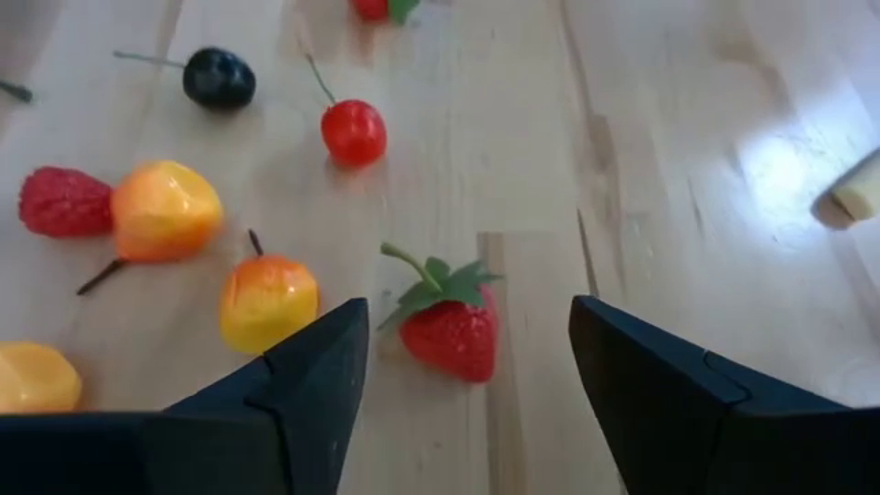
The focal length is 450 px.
Find the distance between the red cherry at [354, 132] and the raspberry at [62, 201]. Give it in centimeters. A rough figure will do. Tell me briefly. Approximately 9 centimeters.
Find the distance between the strawberry at [453, 330] and the dark cherry at [217, 77]. Give it in centimeters. A rough figure will do. Tell me briefly. Approximately 13 centimeters.
Looking at the picture, what's the actual width of the red cherry at [354, 132]? Give it in centimeters. A rough figure will do. Tell me briefly. Something like 2 centimeters.
What's the range from the camera to the dark cherry at [217, 77]? Give it in centimeters. A rough figure will do. Tell me briefly. Roughly 17 centimeters from the viewpoint.
For my depth test, please say which of the red cherry at [354, 132] and the strawberry is the farther object. Tell me briefly. Farther: the red cherry
Estimate the distance between the camera and the raspberry. Give it in centimeters. A rough figure will do. Answer in a sentence. It's roughly 14 centimeters from the lens.
